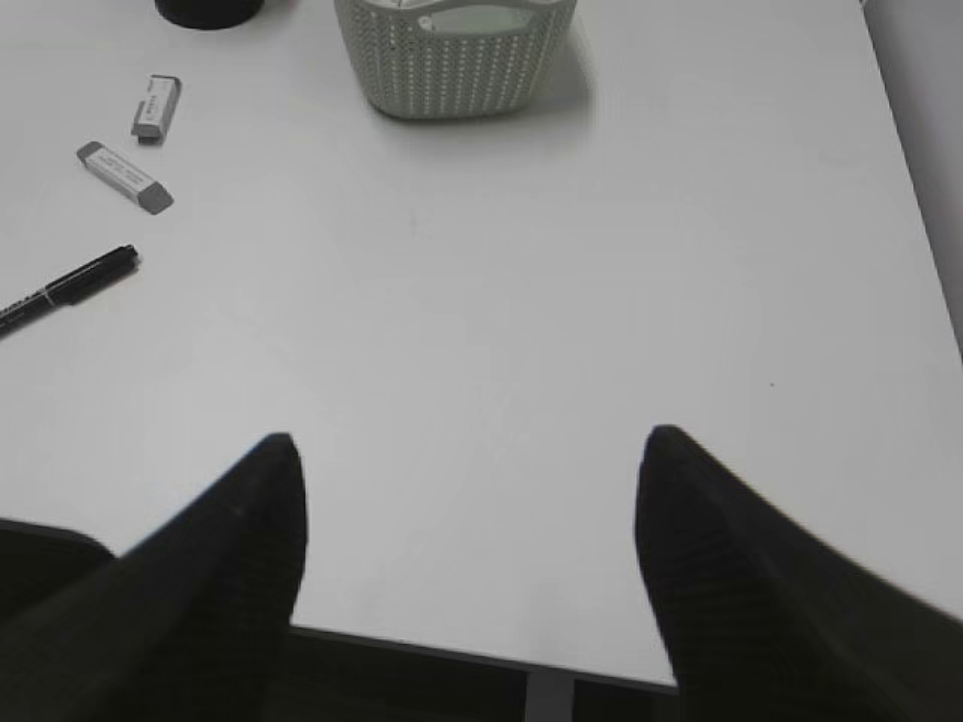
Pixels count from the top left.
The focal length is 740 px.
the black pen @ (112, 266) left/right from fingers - left 0.189 meters
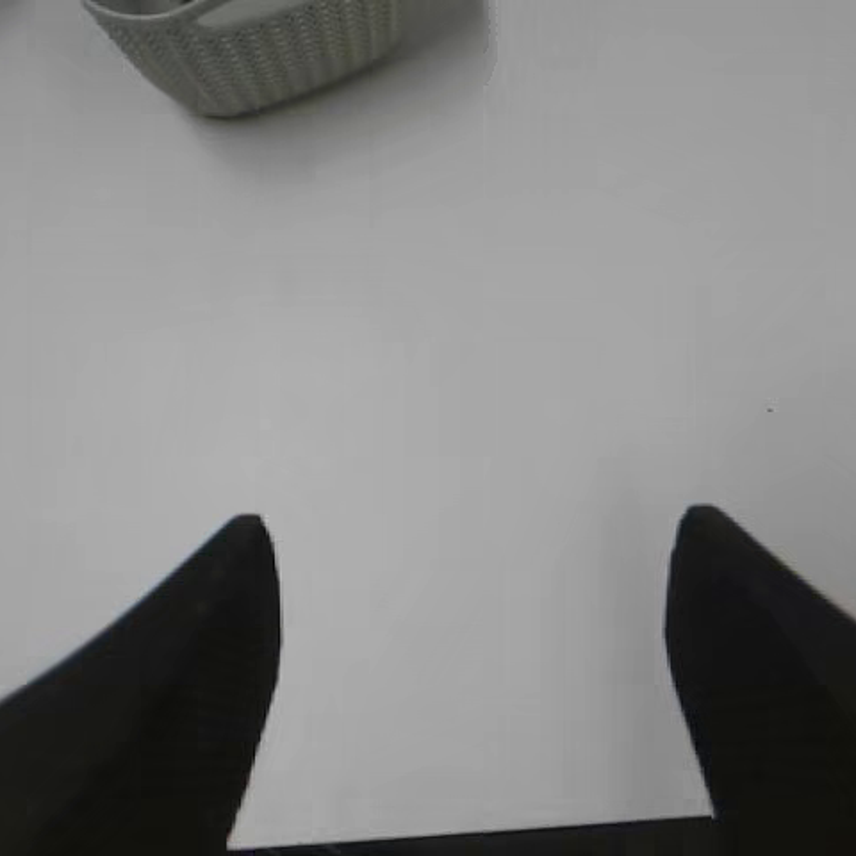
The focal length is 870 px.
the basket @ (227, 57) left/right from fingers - left 0.098 meters
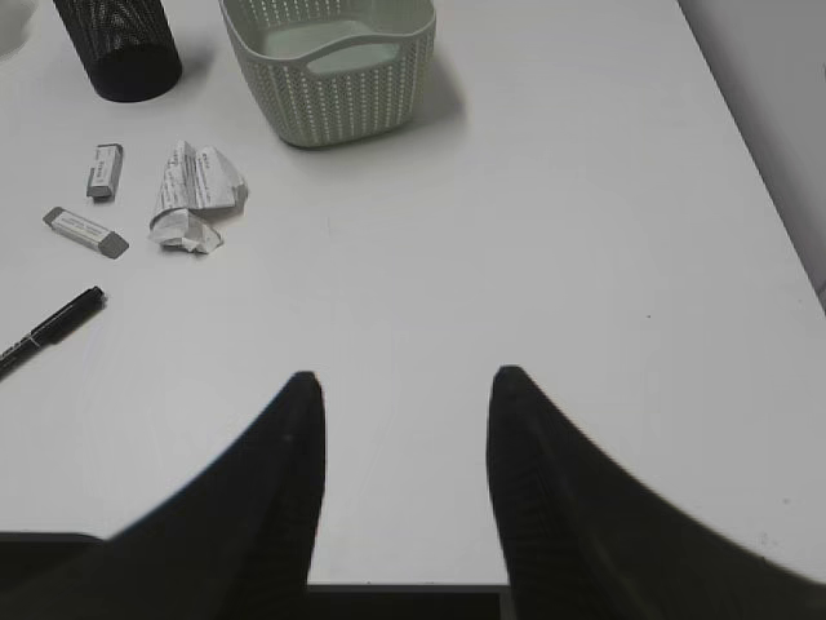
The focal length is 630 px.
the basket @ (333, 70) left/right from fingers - left 0.049 meters
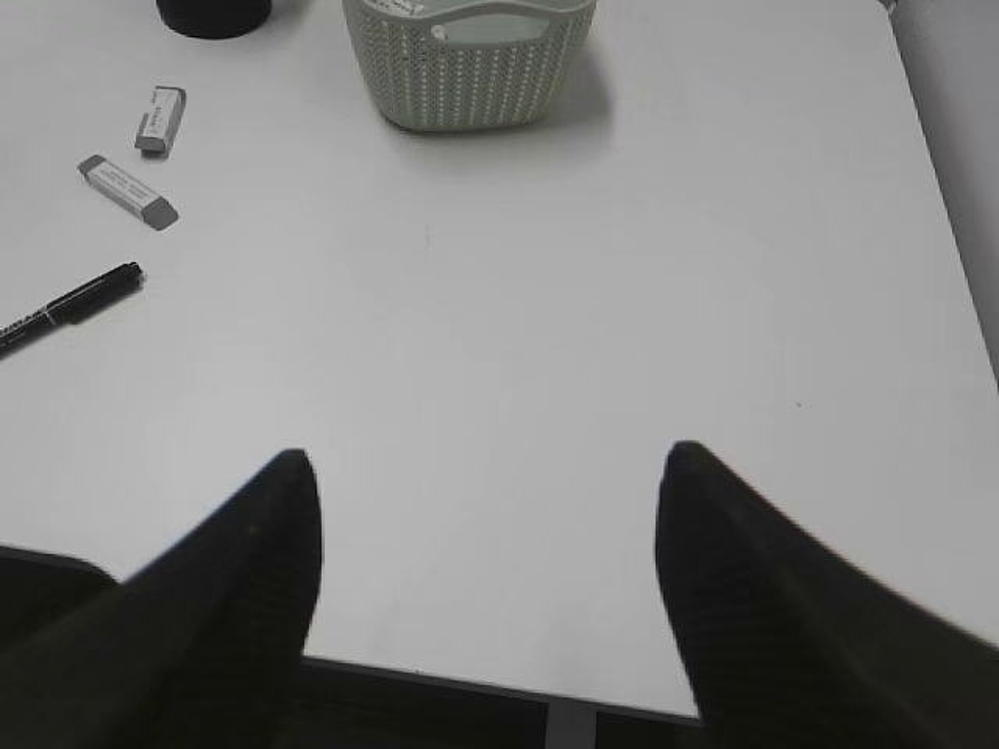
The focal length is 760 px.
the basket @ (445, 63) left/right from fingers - left 0.021 meters
